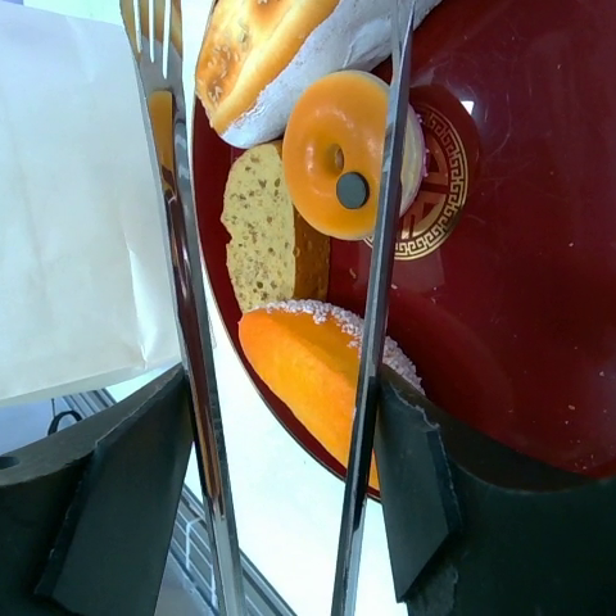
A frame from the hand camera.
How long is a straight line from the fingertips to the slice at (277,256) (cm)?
13.0 centimeters
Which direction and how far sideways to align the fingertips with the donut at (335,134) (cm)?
1.8 centimeters to the right
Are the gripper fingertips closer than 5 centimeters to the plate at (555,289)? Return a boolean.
false
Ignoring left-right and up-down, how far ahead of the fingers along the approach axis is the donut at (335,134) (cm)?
10.8 centimeters
